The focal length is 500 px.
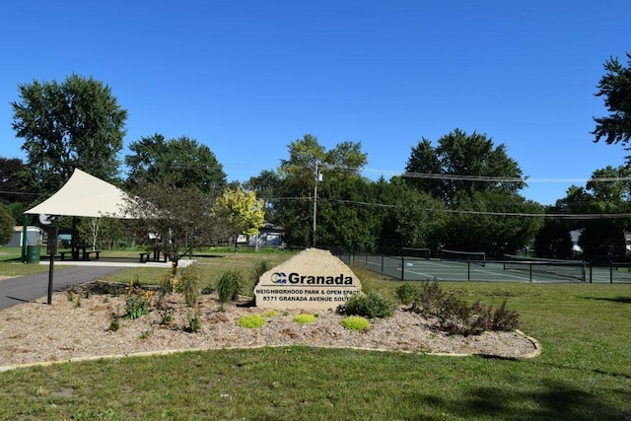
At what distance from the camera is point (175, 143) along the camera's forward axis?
7275 cm

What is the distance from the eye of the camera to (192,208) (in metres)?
12.3

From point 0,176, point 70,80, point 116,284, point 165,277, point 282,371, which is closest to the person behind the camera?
point 282,371

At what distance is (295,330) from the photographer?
28.2 feet

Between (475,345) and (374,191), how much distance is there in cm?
5318

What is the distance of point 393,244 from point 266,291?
49.6m

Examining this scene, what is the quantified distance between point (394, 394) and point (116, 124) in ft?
189

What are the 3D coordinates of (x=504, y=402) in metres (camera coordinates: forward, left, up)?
(5.32, -2.02, -2.05)

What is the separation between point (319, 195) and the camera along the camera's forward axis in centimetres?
5994

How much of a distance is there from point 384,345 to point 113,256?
29377mm

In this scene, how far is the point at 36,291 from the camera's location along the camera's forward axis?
538 inches

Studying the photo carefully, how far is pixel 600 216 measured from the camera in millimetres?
51250

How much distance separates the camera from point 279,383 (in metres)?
5.82

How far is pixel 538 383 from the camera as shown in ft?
20.1

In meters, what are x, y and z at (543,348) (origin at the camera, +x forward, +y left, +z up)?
(8.25, -3.78, -2.29)

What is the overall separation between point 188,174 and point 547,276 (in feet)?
172

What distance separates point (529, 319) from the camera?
11.7 m

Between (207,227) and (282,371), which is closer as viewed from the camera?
(282,371)

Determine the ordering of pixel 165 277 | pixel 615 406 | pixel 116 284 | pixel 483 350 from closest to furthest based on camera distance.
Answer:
pixel 615 406, pixel 483 350, pixel 165 277, pixel 116 284

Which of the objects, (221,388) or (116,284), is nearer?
(221,388)

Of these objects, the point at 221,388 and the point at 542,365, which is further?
the point at 542,365

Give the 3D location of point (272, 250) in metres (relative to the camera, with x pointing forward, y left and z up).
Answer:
(58.09, 5.00, -4.71)

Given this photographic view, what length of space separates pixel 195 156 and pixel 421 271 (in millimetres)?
50593
